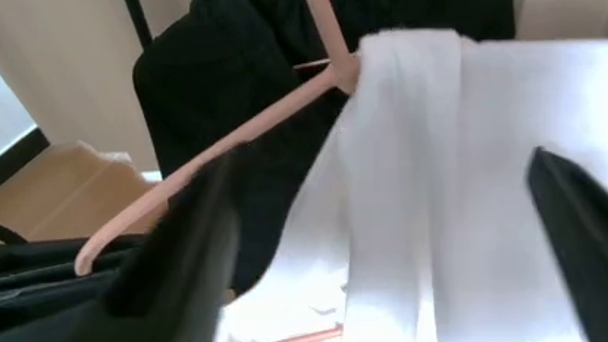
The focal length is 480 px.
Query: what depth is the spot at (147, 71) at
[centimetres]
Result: 50.8 centimetres
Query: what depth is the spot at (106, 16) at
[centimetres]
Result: 98.8 centimetres
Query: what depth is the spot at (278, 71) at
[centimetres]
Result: 49.3 centimetres
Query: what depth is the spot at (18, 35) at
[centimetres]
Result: 110.1 centimetres
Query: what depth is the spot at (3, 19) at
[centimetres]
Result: 107.1 centimetres
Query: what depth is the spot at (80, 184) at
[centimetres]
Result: 180.2 centimetres
